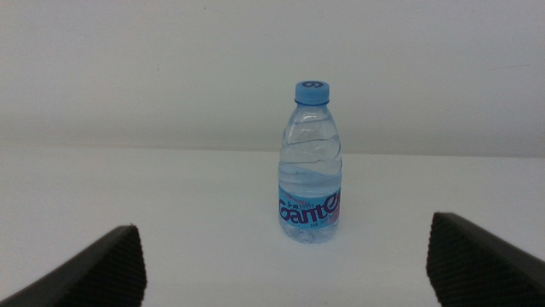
What's the camera's distance to the spot at pixel column 392, row 106, in cm? Tell me briefly. Answer: Looks like 61.2cm.
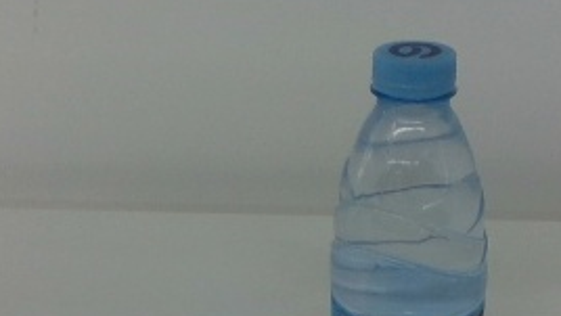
What's the camera's distance to the spot at pixel column 434, row 118, in cm? Tell me briefly. Answer: Looks like 34.0cm.
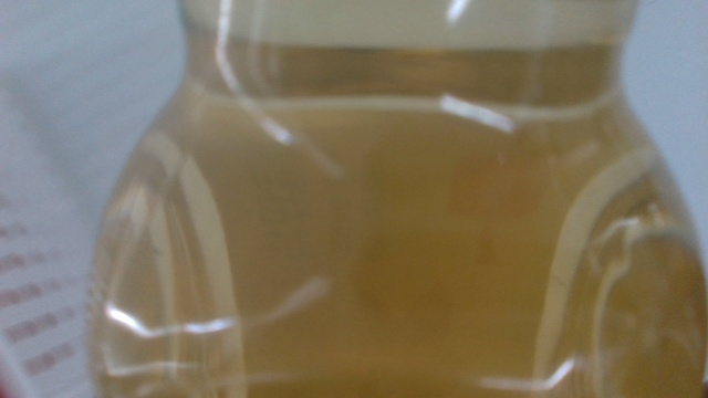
What's the camera's distance to the spot at pixel column 587, row 369, in cm? Tell me briefly. Answer: Looks like 7.6cm.
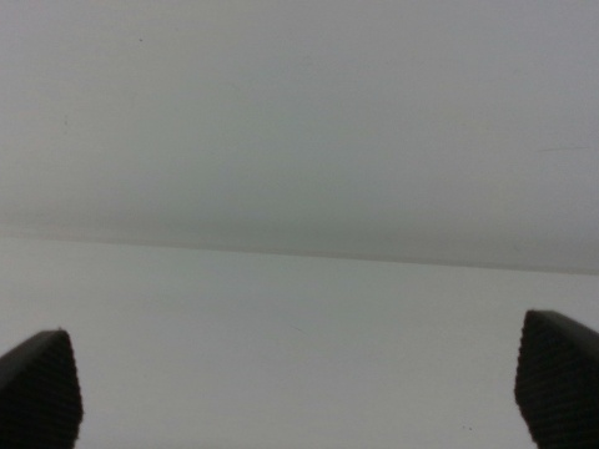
What's the camera's distance to the spot at pixel column 232, row 140, in cm? Tell me briefly. Answer: Looks like 61.9cm.
